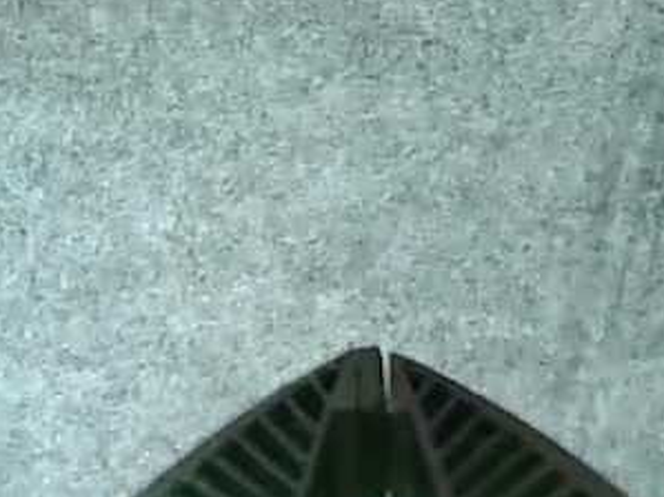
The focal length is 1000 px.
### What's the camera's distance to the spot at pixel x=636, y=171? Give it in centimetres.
22.6

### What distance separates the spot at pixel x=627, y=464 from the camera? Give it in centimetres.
22.5

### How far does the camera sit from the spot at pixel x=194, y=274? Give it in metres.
0.260

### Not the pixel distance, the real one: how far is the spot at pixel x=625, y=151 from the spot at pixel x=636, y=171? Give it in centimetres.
0.5

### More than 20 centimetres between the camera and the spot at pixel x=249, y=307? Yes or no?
yes

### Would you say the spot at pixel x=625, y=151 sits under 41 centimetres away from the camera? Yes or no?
yes

